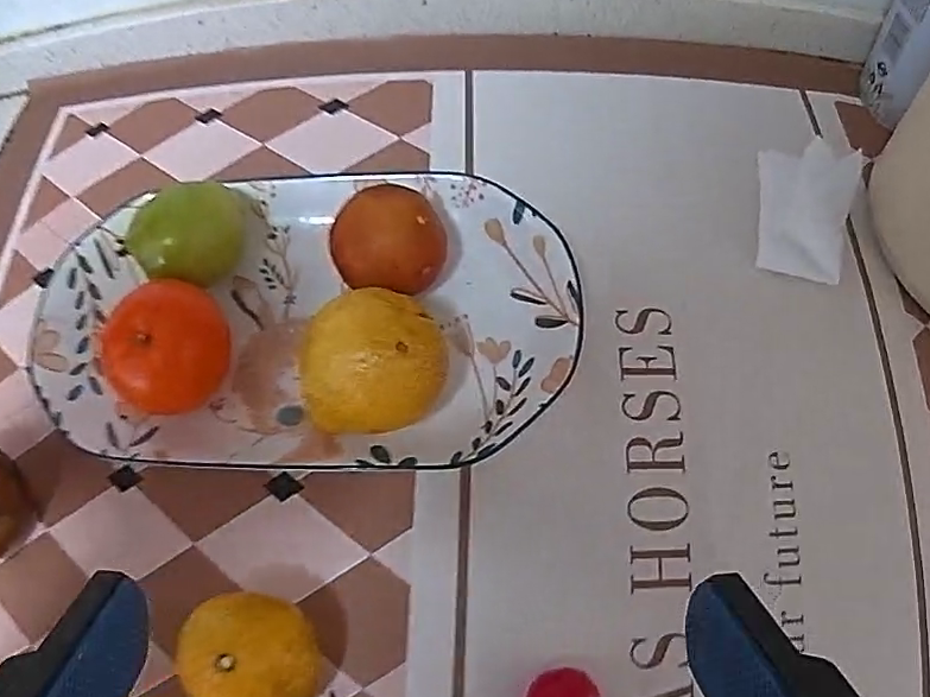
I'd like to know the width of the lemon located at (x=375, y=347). ~5.9 cm
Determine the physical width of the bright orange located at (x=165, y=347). ~6.0 cm
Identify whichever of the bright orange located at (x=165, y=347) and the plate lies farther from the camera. the plate
